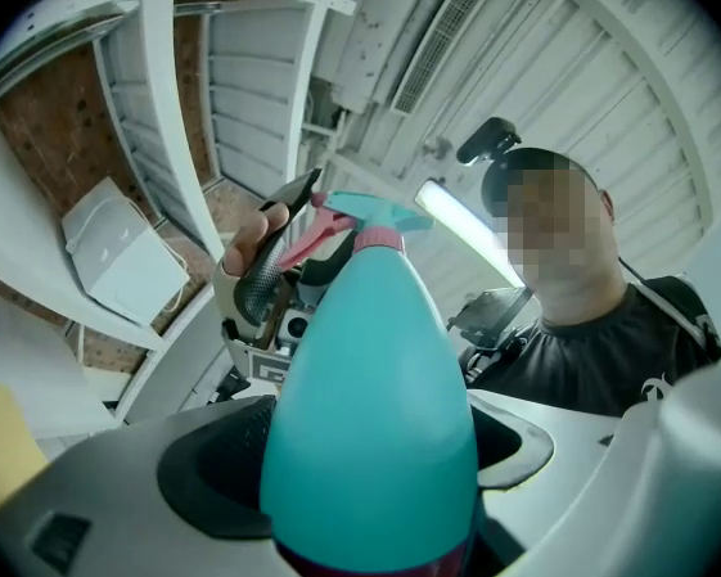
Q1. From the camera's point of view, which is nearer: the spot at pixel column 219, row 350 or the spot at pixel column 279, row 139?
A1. the spot at pixel column 279, row 139

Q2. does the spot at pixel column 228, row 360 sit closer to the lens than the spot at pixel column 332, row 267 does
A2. nope

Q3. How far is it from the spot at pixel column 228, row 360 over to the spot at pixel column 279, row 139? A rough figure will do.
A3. 177 cm

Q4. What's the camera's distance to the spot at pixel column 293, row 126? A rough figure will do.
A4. 58 cm

